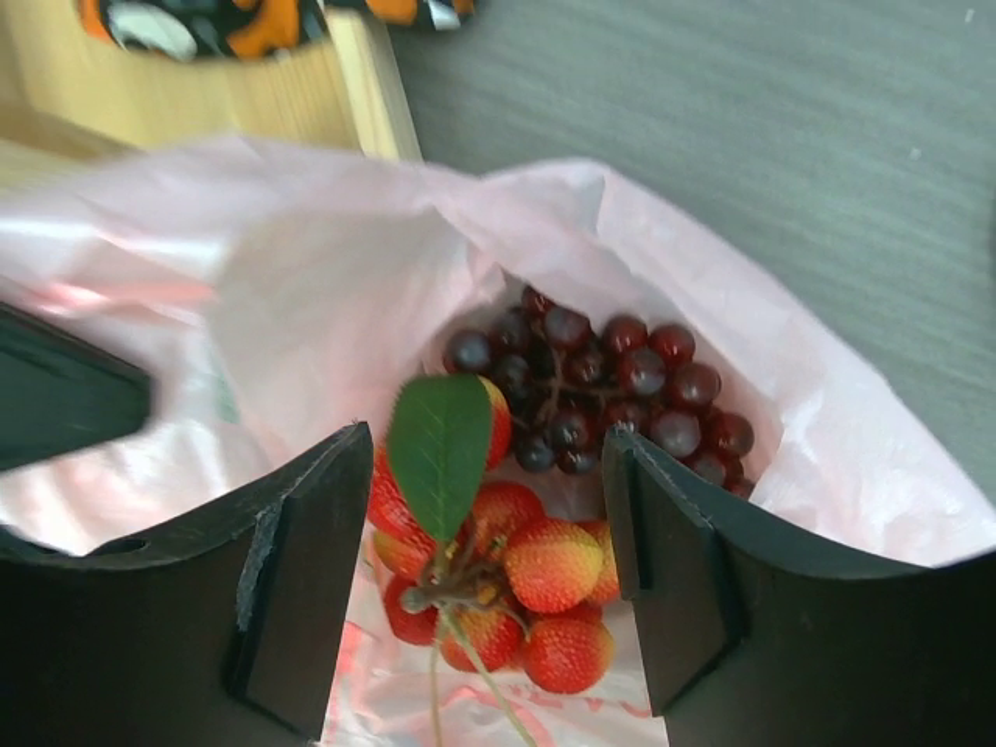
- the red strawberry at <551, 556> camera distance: 23.1 cm
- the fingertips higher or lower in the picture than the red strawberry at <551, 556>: higher
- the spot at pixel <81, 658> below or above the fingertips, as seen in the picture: below
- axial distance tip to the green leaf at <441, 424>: 5.7 cm
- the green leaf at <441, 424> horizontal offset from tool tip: left 2.1 cm
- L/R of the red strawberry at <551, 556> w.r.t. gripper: right
